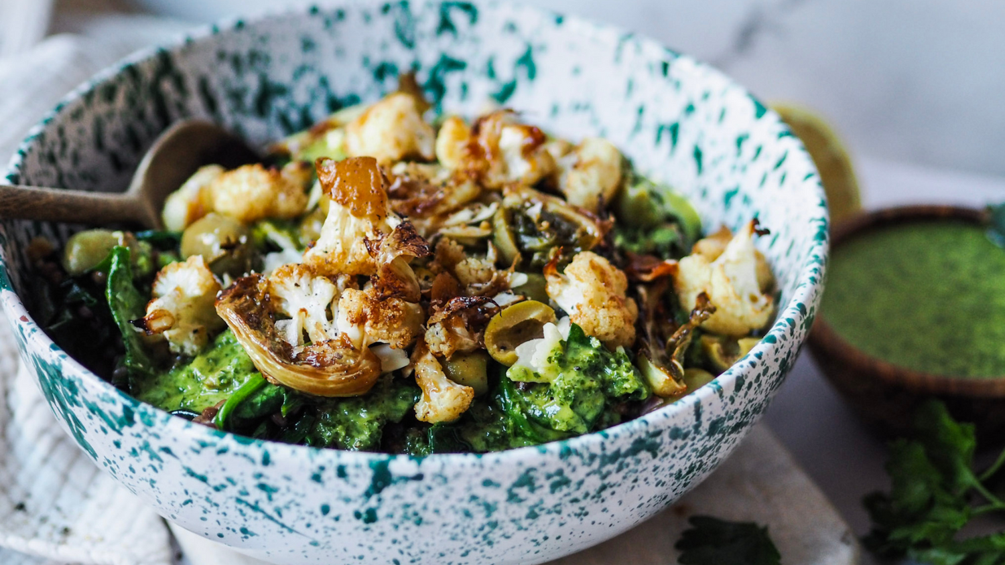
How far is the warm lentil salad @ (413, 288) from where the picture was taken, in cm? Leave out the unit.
31.8
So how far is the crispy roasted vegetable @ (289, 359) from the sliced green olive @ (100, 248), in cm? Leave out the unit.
7.5
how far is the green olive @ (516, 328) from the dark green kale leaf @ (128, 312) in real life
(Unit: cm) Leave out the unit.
10.2
